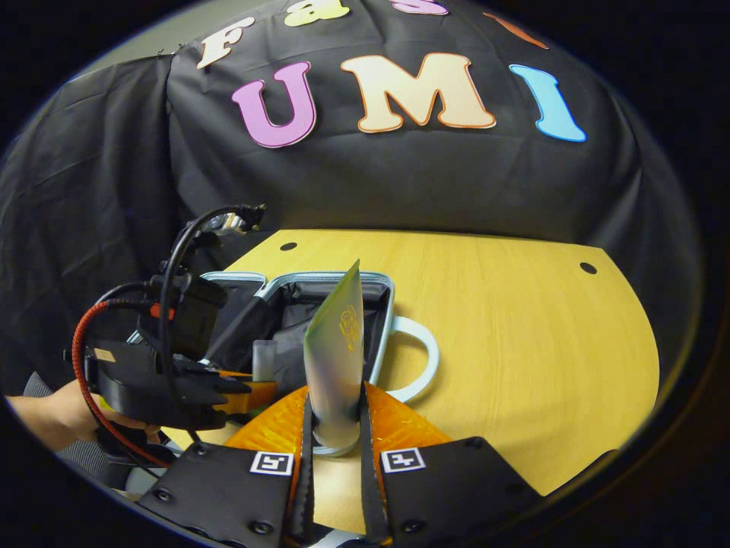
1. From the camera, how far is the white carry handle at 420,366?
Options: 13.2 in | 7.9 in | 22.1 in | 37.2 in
13.2 in
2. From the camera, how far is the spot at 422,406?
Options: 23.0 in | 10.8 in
10.8 in
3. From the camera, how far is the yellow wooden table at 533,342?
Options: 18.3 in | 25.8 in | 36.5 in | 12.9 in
12.9 in
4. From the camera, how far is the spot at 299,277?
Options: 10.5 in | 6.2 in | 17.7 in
17.7 in
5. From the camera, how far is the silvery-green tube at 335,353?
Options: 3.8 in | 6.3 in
3.8 in
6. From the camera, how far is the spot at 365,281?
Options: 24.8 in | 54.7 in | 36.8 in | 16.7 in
16.7 in
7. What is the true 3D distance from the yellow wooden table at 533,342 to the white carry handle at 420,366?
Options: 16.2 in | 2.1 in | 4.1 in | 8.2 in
8.2 in
